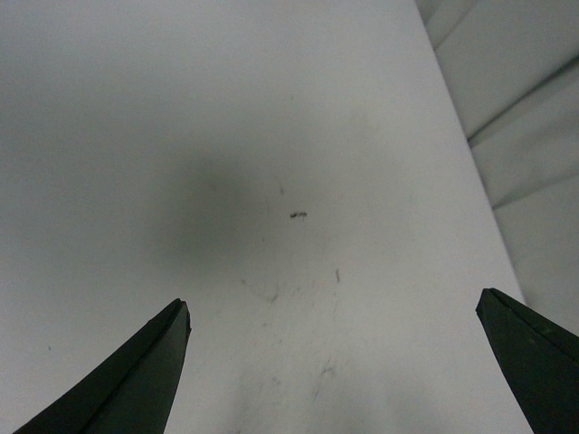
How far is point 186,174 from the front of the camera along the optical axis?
0.251 m

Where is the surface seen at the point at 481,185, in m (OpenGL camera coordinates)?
(0.208, 0.039, -0.389)

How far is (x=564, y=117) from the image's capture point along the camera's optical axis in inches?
11.91

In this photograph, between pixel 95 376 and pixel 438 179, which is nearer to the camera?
pixel 95 376

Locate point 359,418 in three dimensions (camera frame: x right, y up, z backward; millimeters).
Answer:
(46, -129, -235)

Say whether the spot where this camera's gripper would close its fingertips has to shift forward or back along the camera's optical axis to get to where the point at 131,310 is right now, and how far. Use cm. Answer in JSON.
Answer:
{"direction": "forward", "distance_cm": 10.5}

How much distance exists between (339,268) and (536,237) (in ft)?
0.663

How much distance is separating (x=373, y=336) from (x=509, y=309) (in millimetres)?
189

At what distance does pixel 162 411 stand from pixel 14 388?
13.9 cm

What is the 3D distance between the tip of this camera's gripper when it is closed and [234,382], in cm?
13.9

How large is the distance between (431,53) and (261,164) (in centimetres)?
30.8

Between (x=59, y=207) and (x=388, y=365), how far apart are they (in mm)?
240

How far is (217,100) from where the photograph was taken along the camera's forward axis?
285 mm

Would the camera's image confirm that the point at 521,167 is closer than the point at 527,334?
No

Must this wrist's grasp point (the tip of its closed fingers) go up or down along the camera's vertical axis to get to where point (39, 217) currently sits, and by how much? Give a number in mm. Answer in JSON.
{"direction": "up", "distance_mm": 25}

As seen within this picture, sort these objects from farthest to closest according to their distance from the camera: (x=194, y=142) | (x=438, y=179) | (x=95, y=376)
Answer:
(x=438, y=179)
(x=194, y=142)
(x=95, y=376)

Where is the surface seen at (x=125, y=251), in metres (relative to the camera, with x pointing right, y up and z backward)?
(-0.099, -0.018, -0.216)

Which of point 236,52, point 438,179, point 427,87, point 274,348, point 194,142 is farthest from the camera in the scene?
point 427,87

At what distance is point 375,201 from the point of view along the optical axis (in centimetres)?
31.5

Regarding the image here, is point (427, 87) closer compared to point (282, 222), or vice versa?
point (282, 222)

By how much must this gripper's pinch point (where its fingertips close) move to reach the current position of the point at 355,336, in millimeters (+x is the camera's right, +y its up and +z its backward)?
(39, -60, -156)

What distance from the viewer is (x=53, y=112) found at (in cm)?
23.2

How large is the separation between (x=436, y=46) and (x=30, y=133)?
1.441ft

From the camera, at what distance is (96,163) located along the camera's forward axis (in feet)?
0.754

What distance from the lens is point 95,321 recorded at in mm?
197

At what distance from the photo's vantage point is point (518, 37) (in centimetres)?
33.3

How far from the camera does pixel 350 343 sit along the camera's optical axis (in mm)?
252
